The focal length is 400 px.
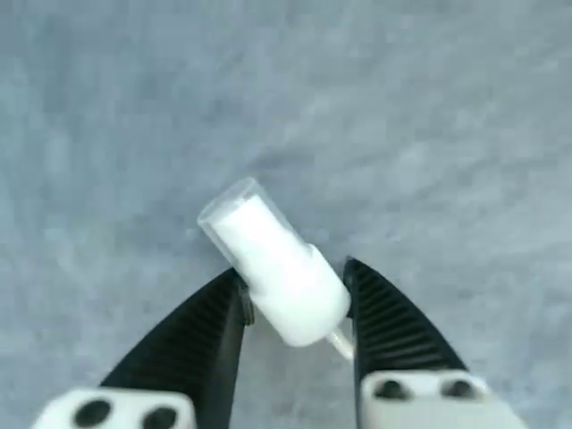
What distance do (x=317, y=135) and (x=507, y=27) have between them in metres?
0.049

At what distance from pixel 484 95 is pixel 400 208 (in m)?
0.036

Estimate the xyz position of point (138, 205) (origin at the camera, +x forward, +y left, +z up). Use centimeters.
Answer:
(11.5, 4.2, 0.3)

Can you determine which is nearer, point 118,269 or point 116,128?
point 116,128

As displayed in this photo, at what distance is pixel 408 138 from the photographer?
105 mm

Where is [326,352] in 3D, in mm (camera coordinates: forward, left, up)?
(143, -14, -49)

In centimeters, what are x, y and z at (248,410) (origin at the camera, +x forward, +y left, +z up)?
(15.8, 1.4, -7.7)

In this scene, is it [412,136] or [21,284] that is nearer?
[412,136]

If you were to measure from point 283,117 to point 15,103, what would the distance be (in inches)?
2.64

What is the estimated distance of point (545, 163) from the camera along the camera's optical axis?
0.108m

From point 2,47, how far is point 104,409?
0.084 m

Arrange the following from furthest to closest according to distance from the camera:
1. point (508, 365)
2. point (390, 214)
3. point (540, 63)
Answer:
point (508, 365), point (390, 214), point (540, 63)

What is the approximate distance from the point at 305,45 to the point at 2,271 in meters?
0.114

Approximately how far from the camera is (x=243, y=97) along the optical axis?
0.100 metres

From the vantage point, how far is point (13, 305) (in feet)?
0.438

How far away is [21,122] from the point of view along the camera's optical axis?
0.339ft

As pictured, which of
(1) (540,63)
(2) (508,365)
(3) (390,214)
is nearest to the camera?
(1) (540,63)

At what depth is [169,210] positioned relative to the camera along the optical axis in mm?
116

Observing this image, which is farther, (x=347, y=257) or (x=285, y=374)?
(x=285, y=374)

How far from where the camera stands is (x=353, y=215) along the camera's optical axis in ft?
0.382

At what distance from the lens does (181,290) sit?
0.130 metres

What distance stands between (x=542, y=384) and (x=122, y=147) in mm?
166

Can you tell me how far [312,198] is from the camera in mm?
114
